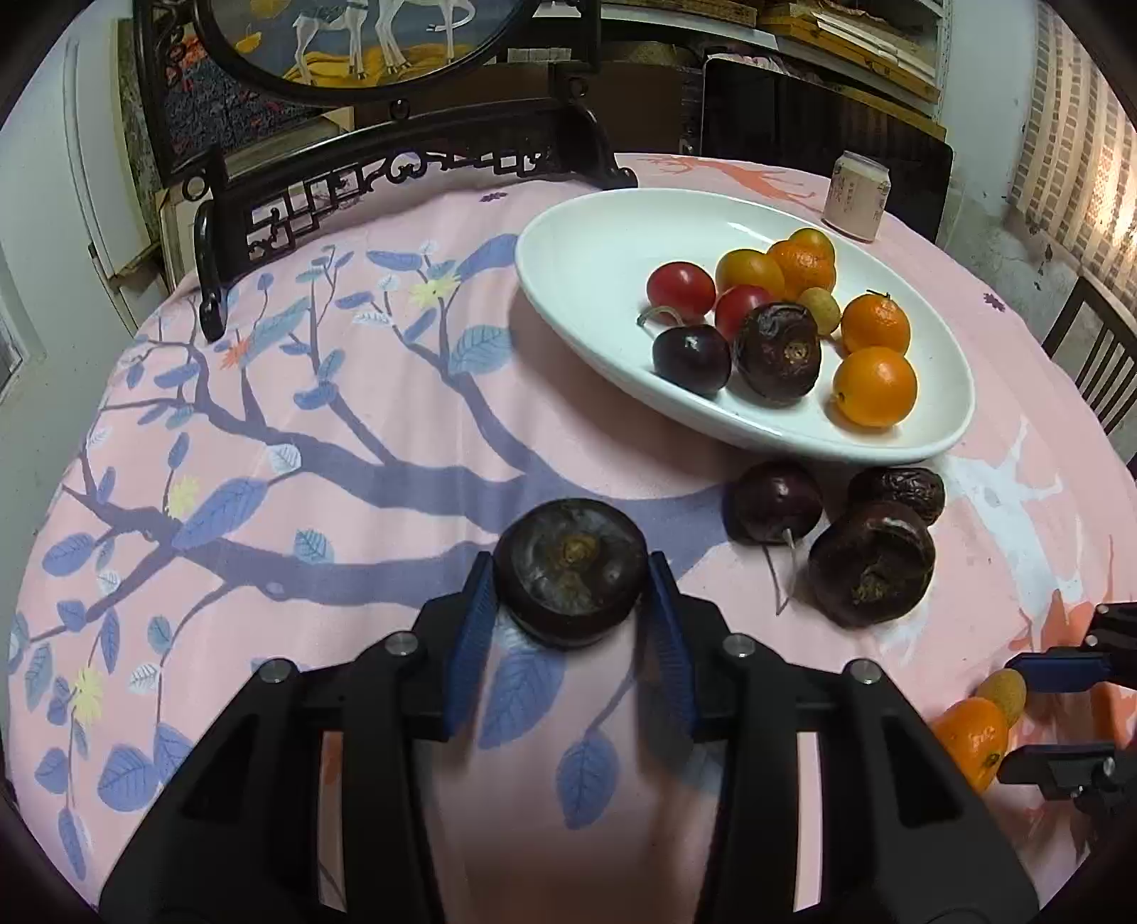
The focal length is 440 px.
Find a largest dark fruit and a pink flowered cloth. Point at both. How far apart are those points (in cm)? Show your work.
Largest dark fruit: pixel (570, 566), depth ≈ 10.9 cm
Pink flowered cloth: pixel (278, 489), depth ≈ 14.7 cm
Difference in the image plane ≈ 11.8 cm
Depth difference = 14.7 − 10.9 = 3.8 cm
Distance = √(difference in the image plane² + depth difference²) = √(11.8² + 3.8²) = 12.4 cm
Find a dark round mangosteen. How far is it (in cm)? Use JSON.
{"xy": [775, 345], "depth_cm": 15.2}
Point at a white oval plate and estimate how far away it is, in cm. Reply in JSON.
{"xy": [590, 254], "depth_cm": 23.4}
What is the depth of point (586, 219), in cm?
24.3
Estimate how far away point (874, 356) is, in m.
0.145
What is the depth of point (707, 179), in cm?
41.8
